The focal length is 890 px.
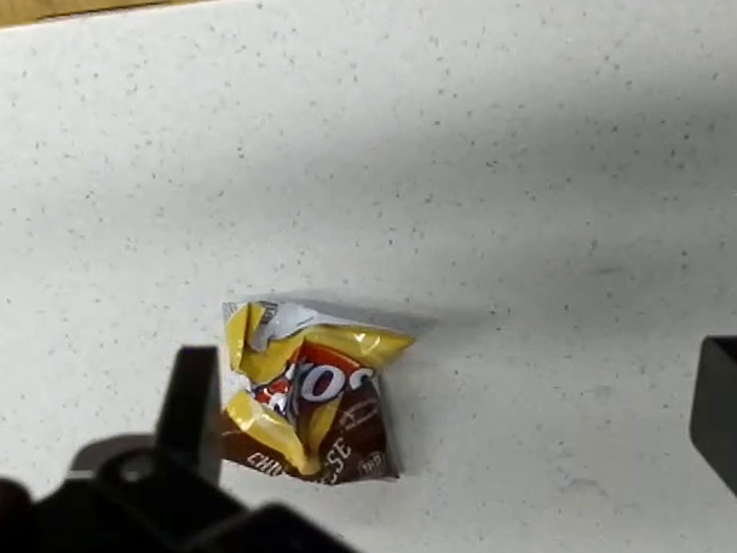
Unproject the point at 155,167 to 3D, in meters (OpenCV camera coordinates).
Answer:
(-0.110, -0.056, 0.449)

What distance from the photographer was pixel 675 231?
45.8 cm

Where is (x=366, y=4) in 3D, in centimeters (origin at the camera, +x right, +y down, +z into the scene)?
(-0.2, -12.9, 42.4)

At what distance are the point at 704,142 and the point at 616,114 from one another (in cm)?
4.5

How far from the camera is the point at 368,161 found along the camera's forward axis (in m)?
0.45

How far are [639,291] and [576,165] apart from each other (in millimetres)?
75

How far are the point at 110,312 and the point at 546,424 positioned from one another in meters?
0.24

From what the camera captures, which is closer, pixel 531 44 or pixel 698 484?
pixel 531 44

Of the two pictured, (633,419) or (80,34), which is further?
(633,419)

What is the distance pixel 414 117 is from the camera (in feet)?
1.45

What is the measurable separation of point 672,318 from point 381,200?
0.532 feet

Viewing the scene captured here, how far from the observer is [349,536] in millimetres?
521

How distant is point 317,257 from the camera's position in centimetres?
46.3

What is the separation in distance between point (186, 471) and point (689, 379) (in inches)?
16.46

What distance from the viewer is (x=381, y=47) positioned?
43.0 cm

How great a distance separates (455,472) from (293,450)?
0.309ft

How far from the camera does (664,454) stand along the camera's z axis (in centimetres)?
49.9

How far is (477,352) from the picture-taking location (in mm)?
480

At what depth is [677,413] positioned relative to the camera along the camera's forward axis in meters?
0.49

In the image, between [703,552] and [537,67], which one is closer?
[537,67]

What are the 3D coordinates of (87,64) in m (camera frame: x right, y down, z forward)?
(-0.140, -0.106, 0.433)
